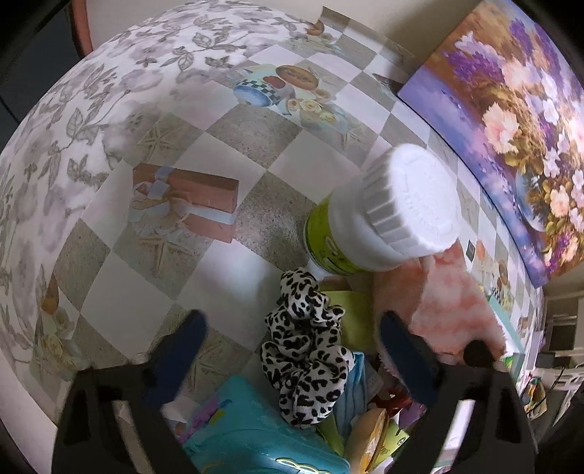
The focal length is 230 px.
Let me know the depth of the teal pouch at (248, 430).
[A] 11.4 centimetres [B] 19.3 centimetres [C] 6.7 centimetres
C
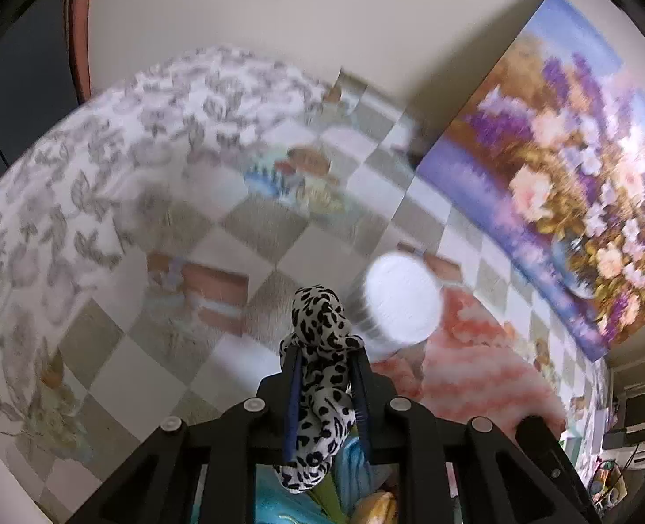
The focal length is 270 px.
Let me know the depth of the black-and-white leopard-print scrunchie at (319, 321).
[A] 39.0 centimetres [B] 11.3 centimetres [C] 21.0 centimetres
B
